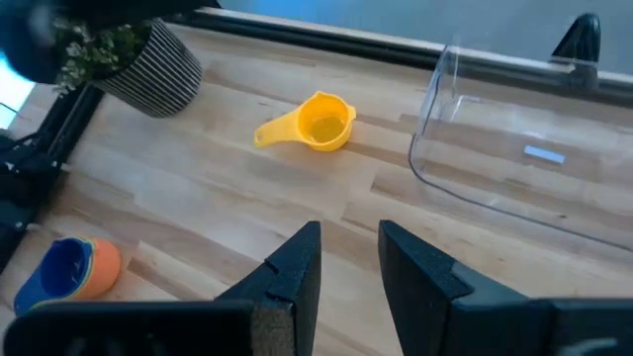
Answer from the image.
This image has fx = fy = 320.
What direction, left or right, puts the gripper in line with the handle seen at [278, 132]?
Left
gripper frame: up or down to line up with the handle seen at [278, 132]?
Down
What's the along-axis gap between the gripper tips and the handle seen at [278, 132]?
About 0.320 m
